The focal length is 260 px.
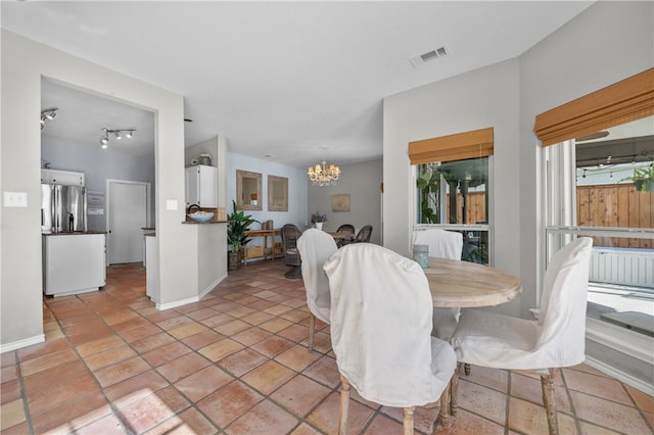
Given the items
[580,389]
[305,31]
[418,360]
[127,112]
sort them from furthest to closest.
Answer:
[127,112] → [305,31] → [580,389] → [418,360]

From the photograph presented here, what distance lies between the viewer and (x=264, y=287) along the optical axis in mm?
3828

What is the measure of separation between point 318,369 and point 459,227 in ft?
6.94

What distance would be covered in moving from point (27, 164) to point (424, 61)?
358 centimetres

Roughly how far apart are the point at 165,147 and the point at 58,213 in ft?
10.4

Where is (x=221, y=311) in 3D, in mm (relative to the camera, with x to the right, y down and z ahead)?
(-1173, 1048, 2832)

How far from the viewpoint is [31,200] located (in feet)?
6.94

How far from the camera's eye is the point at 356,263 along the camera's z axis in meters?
1.04

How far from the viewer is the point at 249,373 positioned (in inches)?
68.5

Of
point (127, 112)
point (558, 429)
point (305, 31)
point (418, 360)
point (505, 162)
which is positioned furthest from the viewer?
point (127, 112)

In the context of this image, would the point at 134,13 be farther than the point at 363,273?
Yes

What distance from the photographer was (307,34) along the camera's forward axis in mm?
2057

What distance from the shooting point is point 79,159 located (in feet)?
16.4

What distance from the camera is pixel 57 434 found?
1247 millimetres

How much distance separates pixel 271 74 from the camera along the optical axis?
2650 millimetres

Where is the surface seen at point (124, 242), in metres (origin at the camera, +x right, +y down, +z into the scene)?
(-4.50, 0.55, 5.66)

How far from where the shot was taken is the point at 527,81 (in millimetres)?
2303

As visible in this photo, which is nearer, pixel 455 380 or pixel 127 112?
pixel 455 380

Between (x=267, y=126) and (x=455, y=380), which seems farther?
(x=267, y=126)

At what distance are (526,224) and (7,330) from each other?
442 cm

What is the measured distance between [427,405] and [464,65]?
9.48 feet

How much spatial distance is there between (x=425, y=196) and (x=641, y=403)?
7.12 feet

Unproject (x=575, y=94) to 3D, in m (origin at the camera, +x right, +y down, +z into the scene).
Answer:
(1.88, -0.93, 1.93)
